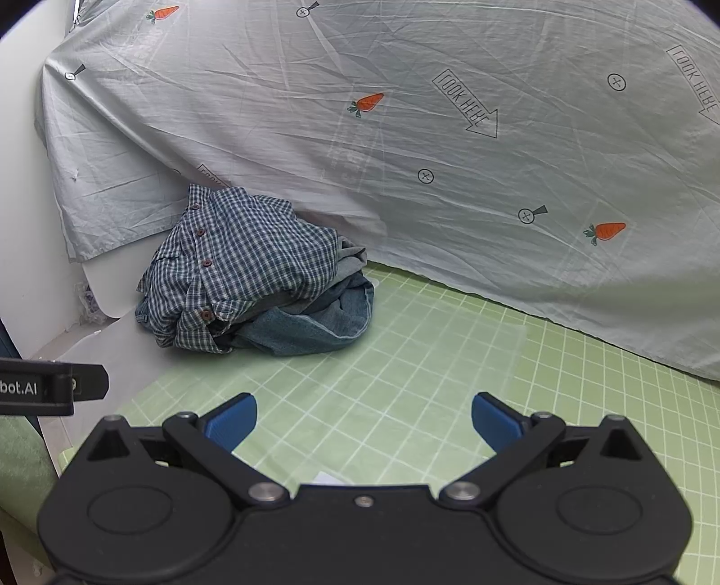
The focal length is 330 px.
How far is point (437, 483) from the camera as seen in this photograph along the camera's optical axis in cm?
30.1

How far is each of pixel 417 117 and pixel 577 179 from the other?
11.17 inches

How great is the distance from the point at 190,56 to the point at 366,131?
0.385 metres

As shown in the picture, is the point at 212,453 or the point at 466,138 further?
the point at 466,138

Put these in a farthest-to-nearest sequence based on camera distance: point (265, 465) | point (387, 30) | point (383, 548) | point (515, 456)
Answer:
1. point (387, 30)
2. point (265, 465)
3. point (515, 456)
4. point (383, 548)

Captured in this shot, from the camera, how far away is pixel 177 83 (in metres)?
0.436

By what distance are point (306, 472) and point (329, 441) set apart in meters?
0.046

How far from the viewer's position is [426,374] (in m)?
0.428

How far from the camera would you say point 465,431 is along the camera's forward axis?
35.2 cm

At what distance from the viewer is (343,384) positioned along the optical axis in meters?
0.417

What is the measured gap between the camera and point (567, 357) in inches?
17.49

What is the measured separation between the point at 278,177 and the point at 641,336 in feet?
2.402

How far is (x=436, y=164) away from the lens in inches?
20.99

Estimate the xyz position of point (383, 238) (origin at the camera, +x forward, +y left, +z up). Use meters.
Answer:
(0.658, -0.032, 0.145)

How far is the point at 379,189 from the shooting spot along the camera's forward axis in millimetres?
602

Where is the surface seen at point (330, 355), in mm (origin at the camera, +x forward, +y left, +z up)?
(457, 51, -61)

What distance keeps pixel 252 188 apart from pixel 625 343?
74.4 centimetres

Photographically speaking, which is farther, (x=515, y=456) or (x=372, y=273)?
(x=372, y=273)

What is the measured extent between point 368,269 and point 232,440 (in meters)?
0.570

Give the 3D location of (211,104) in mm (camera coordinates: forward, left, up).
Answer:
(488, 292, 388)

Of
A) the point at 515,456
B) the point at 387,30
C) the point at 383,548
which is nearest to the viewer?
the point at 383,548

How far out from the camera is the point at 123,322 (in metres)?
0.507

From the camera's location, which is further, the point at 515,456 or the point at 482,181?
the point at 482,181
